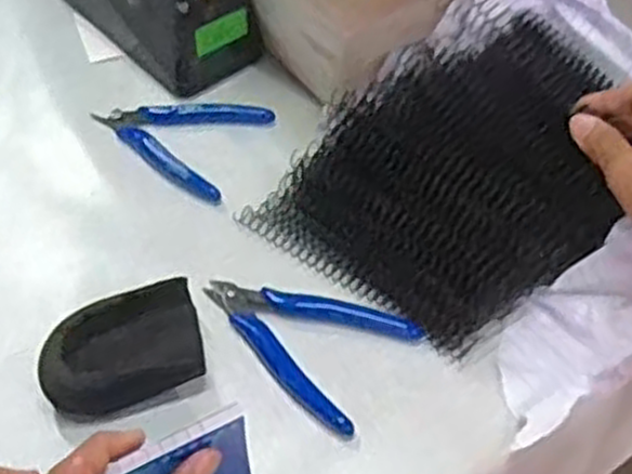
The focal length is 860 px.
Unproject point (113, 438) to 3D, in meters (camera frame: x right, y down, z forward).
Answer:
(-0.085, 0.085, 0.359)

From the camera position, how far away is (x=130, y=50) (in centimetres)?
62.7

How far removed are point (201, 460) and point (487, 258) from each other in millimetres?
209

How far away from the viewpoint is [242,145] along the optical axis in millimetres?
577

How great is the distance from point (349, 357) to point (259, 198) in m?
0.125

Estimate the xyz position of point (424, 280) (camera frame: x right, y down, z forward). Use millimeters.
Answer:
(62, 25, 492)

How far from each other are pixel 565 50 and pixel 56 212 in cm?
36.4

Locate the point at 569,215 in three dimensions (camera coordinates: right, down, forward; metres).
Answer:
(0.146, -0.012, 0.498)

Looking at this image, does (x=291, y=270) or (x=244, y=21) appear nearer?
(x=291, y=270)

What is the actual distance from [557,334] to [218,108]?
27.3 centimetres

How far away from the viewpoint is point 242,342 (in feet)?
1.584

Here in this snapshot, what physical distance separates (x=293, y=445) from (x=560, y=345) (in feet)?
0.528

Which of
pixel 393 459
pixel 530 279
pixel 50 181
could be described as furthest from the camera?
pixel 50 181

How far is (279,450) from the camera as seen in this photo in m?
0.443

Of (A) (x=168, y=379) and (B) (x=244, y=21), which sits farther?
(B) (x=244, y=21)

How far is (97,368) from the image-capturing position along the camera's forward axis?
17.94 inches

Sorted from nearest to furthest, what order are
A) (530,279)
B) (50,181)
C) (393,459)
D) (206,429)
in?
1. (206,429)
2. (393,459)
3. (530,279)
4. (50,181)

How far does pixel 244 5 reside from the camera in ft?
1.970

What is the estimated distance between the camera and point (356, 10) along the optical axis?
1.711 ft

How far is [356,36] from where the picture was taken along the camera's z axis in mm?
542

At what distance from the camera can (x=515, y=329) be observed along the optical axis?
49.5 cm

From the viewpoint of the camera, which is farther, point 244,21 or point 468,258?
point 244,21

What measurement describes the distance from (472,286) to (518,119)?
108mm
